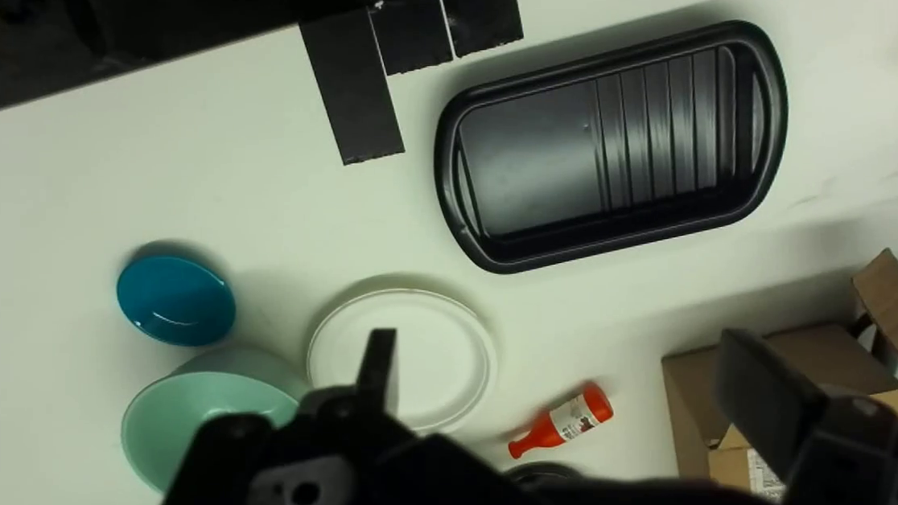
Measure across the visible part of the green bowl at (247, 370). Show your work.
Physical size ≈ 15.0 cm
Opposite edges: (125, 455), (286, 365)
Apparent size = √((286 - 125)² + (455 - 365)²) = 184 px
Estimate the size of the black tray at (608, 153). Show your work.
Physical size ≈ 25.6 cm
Opposite edges: (438, 195), (786, 108)
Apparent size = √((786 - 438)² + (195 - 108)²) = 359 px
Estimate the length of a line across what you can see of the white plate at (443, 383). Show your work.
Physical size ≈ 16.9 cm
Opposite edges: (326, 318), (490, 390)
Apparent size = √((490 - 326)² + (390 - 318)²) = 179 px
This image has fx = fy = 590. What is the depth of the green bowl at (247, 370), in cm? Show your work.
Depth = focal length · physical size / apparent size = 590 · 15.0 / 184 = 48.1 cm
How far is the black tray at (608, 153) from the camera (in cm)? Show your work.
Depth = focal length · physical size / apparent size = 590 · 25.6 / 359 = 42.1 cm
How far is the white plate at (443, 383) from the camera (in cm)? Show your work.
Depth = focal length · physical size / apparent size = 590 · 16.9 / 179 = 55.7 cm
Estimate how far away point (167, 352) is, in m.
0.547
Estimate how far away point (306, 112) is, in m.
0.441
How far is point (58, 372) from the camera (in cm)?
55.6
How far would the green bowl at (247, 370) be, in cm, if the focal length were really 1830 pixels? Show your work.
Depth = focal length · physical size / apparent size = 1830 · 15.0 / 184 = 149.2 cm
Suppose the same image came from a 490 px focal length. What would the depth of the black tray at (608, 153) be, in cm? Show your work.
Depth = focal length · physical size / apparent size = 490 · 25.6 / 359 = 34.9 cm
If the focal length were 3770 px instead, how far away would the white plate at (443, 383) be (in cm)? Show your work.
Depth = focal length · physical size / apparent size = 3770 · 16.9 / 179 = 355.9 cm
